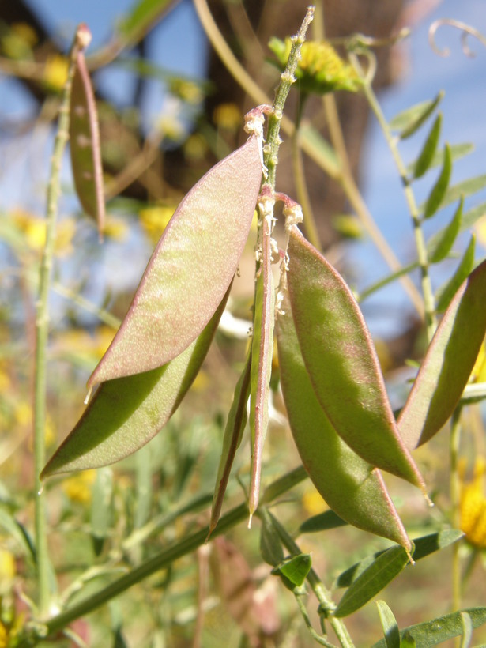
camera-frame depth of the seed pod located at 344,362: 3.2 inches
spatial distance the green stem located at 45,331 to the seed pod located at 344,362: 2.0 inches
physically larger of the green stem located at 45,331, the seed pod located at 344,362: the green stem
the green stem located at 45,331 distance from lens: 4.7 inches
